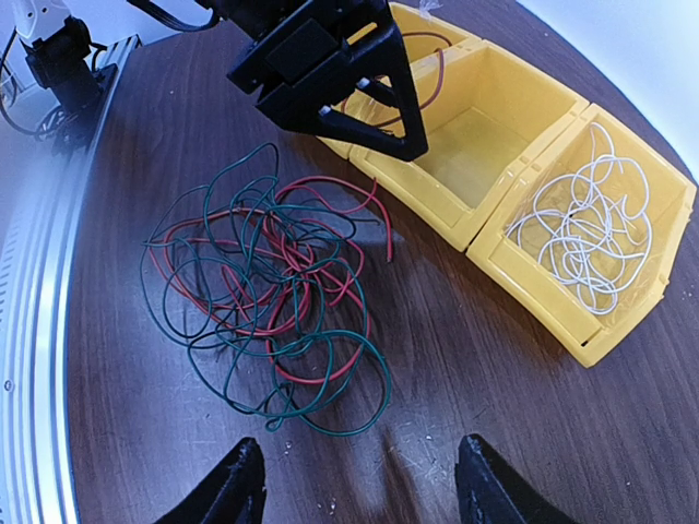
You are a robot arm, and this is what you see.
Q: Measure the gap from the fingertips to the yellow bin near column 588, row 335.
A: The fingertips are 0.186m from the yellow bin near column 588, row 335.
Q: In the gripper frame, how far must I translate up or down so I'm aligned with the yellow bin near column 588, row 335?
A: The gripper's vertical error to the yellow bin near column 588, row 335, expressed in its own frame, is 0.040m down.
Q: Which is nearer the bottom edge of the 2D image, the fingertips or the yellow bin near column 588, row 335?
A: The fingertips are closer to the bottom edge than the yellow bin near column 588, row 335.
